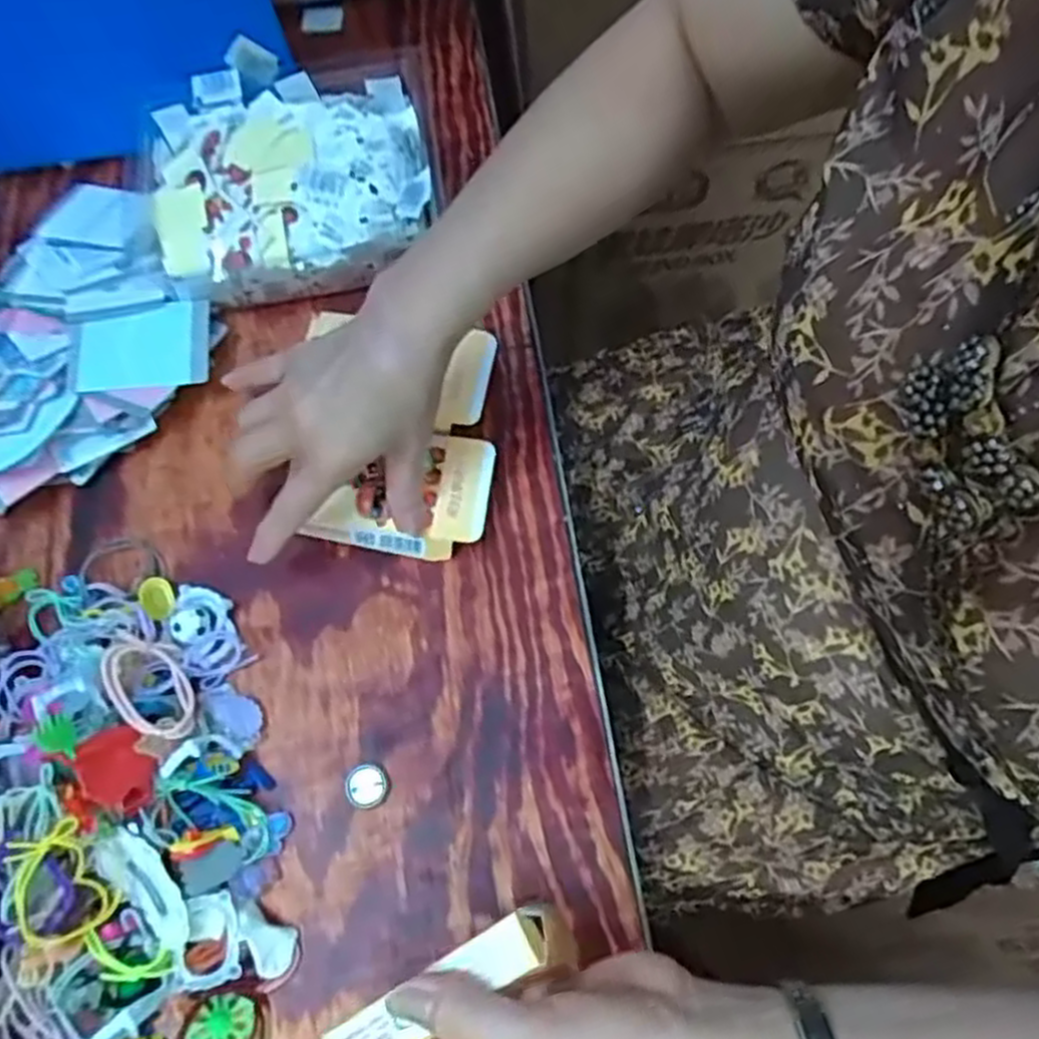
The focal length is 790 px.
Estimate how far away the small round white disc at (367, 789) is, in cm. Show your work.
Edges: (344, 785), (391, 785)
Real size ~ 2.6 cm
Apparent size = 391 - 344 = 47 px
Distance = focal length * real size / apparent size = 790 * 2.6 / 47 = 43.7 cm
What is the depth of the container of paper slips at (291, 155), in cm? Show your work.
Edges: (152, 171), (431, 171)
Real size ~ 19.8 cm
Apparent size = 431 - 152 = 279 px
Distance = focal length * real size / apparent size = 790 * 19.8 / 279 = 56.1 cm
